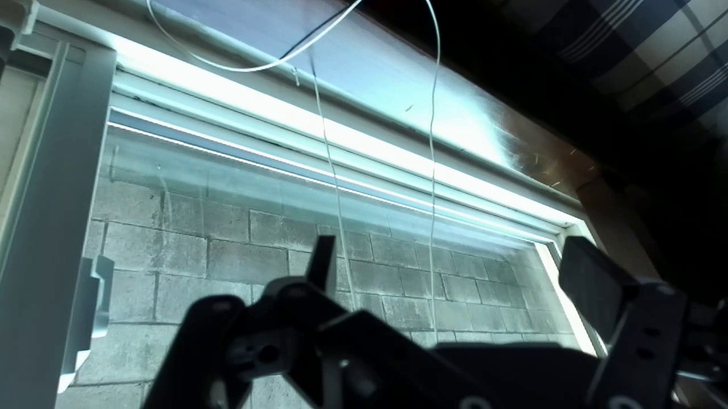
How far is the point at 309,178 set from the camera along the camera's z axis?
51.4 centimetres

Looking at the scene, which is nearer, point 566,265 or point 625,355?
point 625,355

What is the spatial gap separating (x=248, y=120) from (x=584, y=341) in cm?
65.3

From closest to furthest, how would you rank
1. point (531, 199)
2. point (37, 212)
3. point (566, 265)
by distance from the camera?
point (566, 265)
point (37, 212)
point (531, 199)

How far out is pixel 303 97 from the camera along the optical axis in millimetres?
396

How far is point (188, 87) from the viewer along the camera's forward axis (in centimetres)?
35.8

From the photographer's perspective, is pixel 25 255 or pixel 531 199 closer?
pixel 25 255

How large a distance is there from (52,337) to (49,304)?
0.02 meters

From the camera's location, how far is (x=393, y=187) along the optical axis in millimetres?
561

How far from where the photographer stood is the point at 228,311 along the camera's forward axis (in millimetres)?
105

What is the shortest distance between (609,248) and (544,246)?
0.27 meters

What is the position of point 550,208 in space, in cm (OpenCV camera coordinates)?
(29.8, 0.4, 67.8)

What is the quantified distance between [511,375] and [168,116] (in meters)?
0.38

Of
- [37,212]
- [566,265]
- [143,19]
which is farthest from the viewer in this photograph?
[143,19]

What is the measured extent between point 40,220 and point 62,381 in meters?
0.08

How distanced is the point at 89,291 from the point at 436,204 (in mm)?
465

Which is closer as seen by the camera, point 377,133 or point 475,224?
point 377,133

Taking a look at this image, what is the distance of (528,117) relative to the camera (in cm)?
43.1

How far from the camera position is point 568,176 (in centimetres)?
54.9

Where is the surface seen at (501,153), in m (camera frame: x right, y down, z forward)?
(0.156, -0.062, 0.485)

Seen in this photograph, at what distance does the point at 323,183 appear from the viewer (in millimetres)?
527

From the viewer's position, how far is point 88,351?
205 millimetres

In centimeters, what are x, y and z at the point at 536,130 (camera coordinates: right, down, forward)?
(18.4, -8.2, 45.3)
